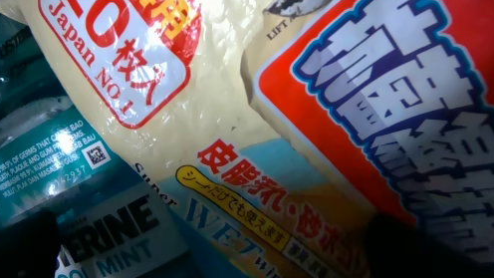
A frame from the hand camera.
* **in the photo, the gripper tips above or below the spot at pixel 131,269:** above
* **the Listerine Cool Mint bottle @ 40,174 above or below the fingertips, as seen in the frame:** above
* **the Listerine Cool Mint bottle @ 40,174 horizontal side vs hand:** left
